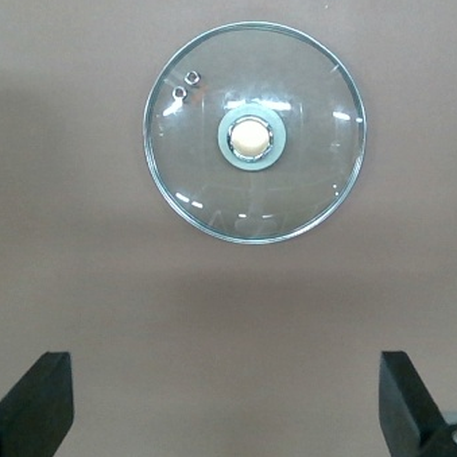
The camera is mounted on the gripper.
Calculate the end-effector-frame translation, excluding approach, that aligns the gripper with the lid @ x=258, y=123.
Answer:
Right: 0.7 centimeters, up: 7.3 centimeters
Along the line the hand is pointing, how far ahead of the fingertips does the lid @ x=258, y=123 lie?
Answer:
Approx. 36.0 centimeters
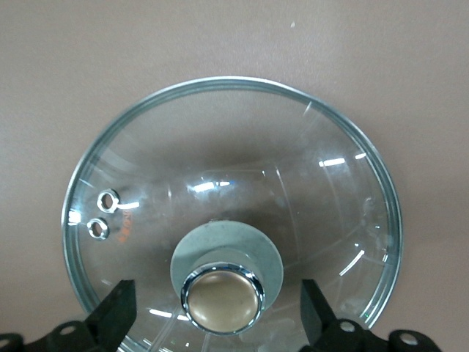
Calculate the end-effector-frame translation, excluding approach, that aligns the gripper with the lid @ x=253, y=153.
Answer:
Right: 2.1 centimeters, up: 7.7 centimeters
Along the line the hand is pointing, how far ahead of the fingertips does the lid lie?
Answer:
Approx. 3.5 centimeters
